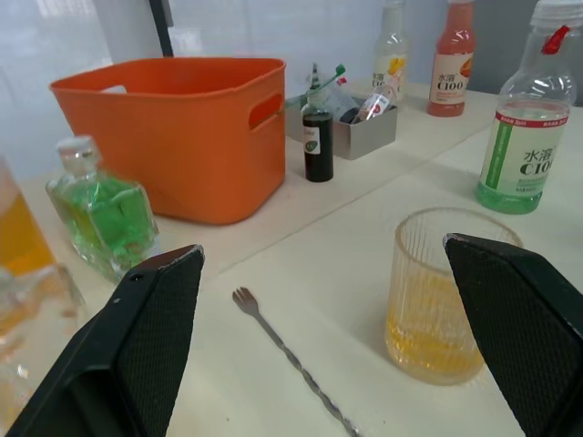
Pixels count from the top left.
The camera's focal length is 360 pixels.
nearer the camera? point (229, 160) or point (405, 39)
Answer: point (229, 160)
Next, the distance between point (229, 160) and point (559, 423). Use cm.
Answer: 32.3
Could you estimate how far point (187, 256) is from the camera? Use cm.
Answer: 9.2
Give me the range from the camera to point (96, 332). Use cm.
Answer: 6.1
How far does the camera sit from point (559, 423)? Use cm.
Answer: 6.2
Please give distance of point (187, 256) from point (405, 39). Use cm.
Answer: 65.8
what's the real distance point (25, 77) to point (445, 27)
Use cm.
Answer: 71.3
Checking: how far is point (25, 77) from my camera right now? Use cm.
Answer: 59.9
